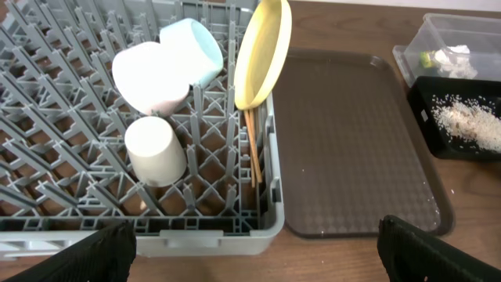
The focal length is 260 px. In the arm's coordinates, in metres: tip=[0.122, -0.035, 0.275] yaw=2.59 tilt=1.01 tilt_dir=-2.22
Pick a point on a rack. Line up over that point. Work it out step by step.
Rack: pixel (47, 165)
Going straight down, the gripper lands at: (220, 276)
Offset right in the picture ≈ -0.260 m
Offset up in the picture ≈ 0.137 m
Picture right, in the arm's axes = (cos(yaw), sin(yaw)) = (cos(2.59), sin(2.59)) = (-0.852, 0.524)
Picture up, in the arm's axes = (-sin(yaw), cos(yaw)) = (-0.524, -0.852)
Move = offset right × picture right + offset up × picture up = -0.260 × (-0.852, 0.524) + 0.137 × (-0.524, -0.852) = (0.150, -0.253) m
Goal = tip + move = (0.122, -0.035) + (0.150, -0.253) = (0.272, -0.288) m
Distance to move = √(0.150² + (-0.253)²) = 0.294 m
Lined up already (within 0.02 m)? 0.294 ≥ 0.02, so no
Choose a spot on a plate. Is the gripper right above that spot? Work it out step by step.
Plate: pixel (262, 50)
Going straight down, the gripper lands at: (220, 276)
Offset right in the picture ≈ 0.044 m
Offset up in the picture ≈ 0.335 m
Picture right, in the arm's axes = (cos(yaw), sin(yaw)) = (cos(2.59), sin(2.59)) = (-0.852, 0.524)
Picture up, in the arm's axes = (-sin(yaw), cos(yaw)) = (-0.524, -0.852)
Move = offset right × picture right + offset up × picture up = 0.044 × (-0.852, 0.524) + 0.335 × (-0.524, -0.852) = (-0.213, -0.262) m
Goal = tip + move = (0.122, -0.035) + (-0.213, -0.262) = (-0.091, -0.297) m
Distance to move = √((-0.213)² + (-0.262)²) = 0.338 m
Lined up (within 0.02 m)? 0.338 ≥ 0.02, so no
